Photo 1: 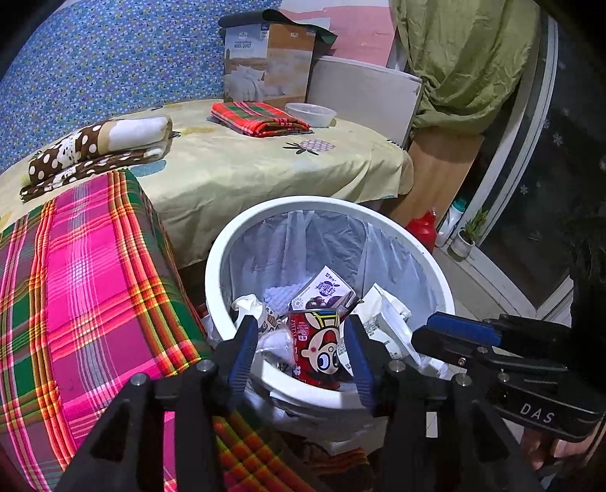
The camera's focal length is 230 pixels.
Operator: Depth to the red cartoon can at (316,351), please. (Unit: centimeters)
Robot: Around 20.0 cm
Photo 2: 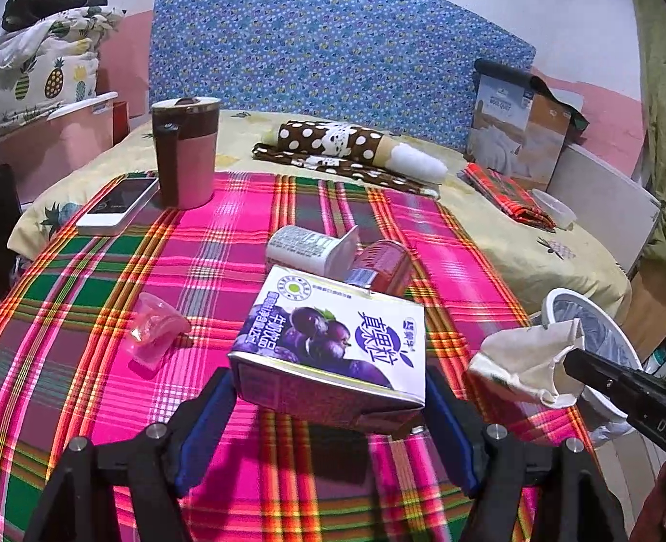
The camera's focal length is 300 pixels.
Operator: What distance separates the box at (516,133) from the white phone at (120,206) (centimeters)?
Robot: Around 133.0 cm
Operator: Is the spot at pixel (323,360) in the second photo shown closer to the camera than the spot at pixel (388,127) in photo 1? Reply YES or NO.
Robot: YES
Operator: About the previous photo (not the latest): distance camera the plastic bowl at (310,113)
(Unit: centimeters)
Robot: Around 83.6 cm
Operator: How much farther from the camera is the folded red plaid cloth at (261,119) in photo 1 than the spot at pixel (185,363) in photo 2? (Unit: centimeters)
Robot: 45.6 cm
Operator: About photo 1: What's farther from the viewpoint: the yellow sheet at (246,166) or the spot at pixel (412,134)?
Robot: The spot at pixel (412,134)
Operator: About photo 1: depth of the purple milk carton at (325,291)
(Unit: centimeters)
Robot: Around 26.7 cm
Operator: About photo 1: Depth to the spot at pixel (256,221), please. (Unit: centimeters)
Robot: Around 24.4 cm
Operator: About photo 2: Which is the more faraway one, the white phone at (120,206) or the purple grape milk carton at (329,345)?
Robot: The white phone
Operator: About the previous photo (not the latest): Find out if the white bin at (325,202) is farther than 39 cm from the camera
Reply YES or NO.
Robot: NO
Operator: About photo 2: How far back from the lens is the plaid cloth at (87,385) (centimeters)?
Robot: Around 13.9 cm
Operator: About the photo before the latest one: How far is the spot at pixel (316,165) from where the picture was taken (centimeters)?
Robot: Around 57.2 cm
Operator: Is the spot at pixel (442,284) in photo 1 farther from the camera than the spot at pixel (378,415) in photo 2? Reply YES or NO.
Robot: YES
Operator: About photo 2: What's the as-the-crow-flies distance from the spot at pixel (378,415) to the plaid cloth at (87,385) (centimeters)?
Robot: Around 18.8 cm
